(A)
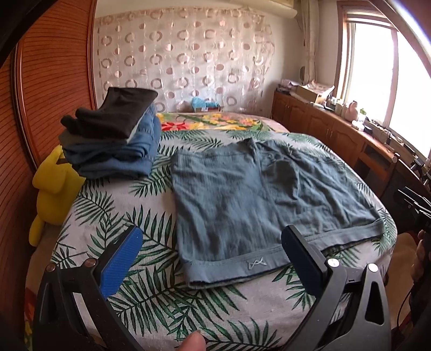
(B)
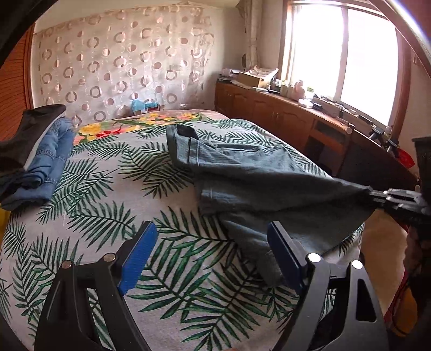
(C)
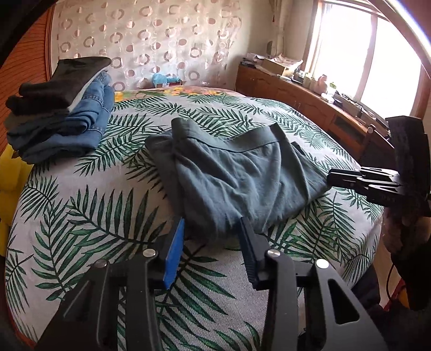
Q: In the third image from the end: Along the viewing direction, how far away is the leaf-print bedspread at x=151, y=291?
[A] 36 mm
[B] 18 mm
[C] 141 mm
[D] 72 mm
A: [C] 141 mm
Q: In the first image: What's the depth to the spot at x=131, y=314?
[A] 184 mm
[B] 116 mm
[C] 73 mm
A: [B] 116 mm
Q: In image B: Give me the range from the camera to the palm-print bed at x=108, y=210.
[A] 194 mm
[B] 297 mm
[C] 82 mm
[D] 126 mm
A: [A] 194 mm
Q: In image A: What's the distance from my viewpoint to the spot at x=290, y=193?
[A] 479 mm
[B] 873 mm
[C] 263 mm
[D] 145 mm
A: [C] 263 mm
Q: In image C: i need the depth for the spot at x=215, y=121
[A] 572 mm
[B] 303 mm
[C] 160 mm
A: [B] 303 mm
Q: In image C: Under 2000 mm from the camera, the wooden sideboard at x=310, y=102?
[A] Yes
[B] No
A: [A] Yes
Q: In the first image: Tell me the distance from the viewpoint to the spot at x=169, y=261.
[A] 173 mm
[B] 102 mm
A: [A] 173 mm
